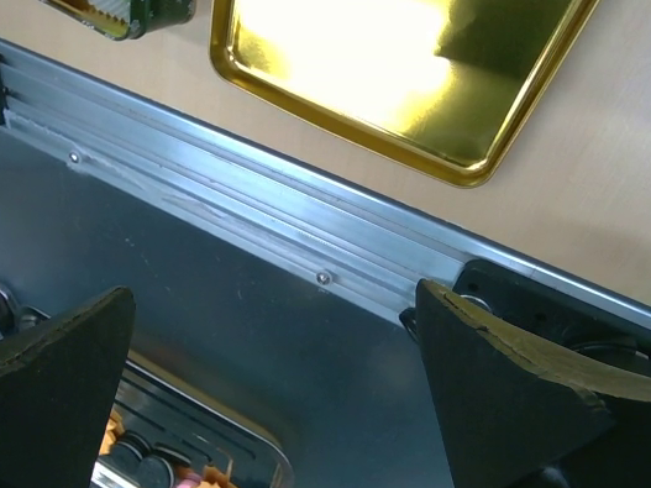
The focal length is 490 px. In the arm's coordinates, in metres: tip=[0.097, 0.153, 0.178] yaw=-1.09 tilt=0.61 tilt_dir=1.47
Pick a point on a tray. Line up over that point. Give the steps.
Tray: at (415, 42)
Spot straight below the gripper: (425, 133)
Gap right in the image ≈ -0.011 m
Gap up in the image ≈ 0.046 m
Image right, in the arm's axes = (cos(yaw), sin(yaw)) = (cos(-1.09), sin(-1.09)) = (0.462, -0.887)
Image up, in the arm's axes = (-sin(yaw), cos(yaw)) = (0.887, 0.462)
Move = gap right × image right + gap up × image up = -0.011 × (0.462, -0.887) + 0.046 × (0.887, 0.462) = (0.036, 0.031) m
Target = tip + move = (0.097, 0.153) + (0.036, 0.031) = (0.133, 0.184) m
Length of the move = √(0.036² + 0.031²) = 0.048 m
Lined up to begin with (within 0.02 m)? 0.048 ≥ 0.02, so no
